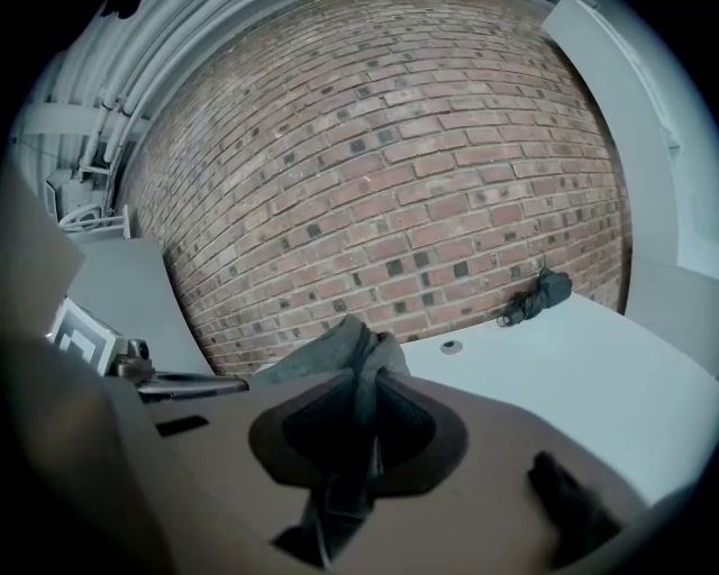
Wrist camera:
1. does the camera sit more than 30 cm from pixel (375, 210)
Return a boolean.
True
2. Of pixel (221, 259) and pixel (310, 209), which is a longer way from the camera?
It's pixel (221, 259).
3. Find the distance between pixel (385, 207) and the camera. Answer in centimetres.
Estimated at 41.8 cm.
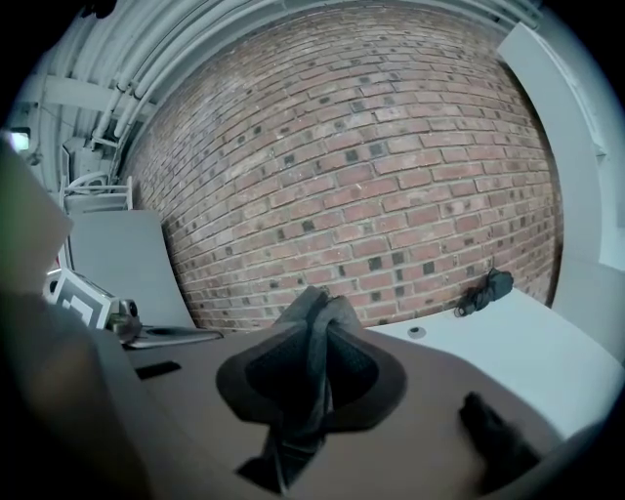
4. does the camera sit more than 57 cm from pixel (384, 206)
Return a boolean.
False
5. Of pixel (205, 162) and pixel (365, 222), which is a longer way from the camera?
It's pixel (205, 162).
6. Find the distance between pixel (408, 141) and the camera. Answer in centimetres.
Estimated at 35.7 cm.
